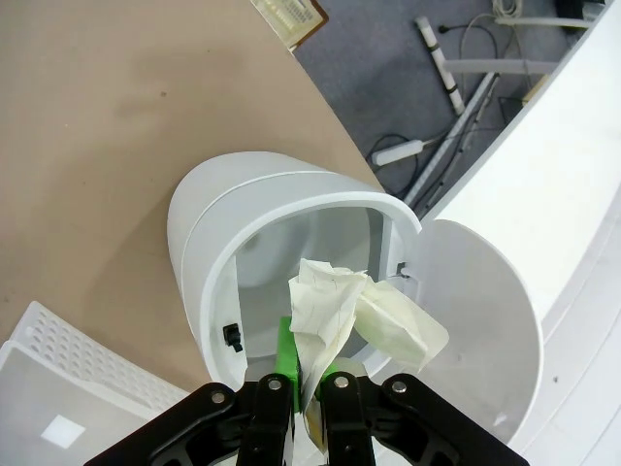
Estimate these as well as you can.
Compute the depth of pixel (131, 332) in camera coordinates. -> Seen from the camera, pixel (131, 332) lies at a depth of 27.2 cm.
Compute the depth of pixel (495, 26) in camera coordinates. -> Seen from the camera, pixel (495, 26) lies at a depth of 147.0 cm.
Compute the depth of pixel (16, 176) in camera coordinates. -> Seen from the camera, pixel (16, 176) lies at a depth of 18.6 cm.
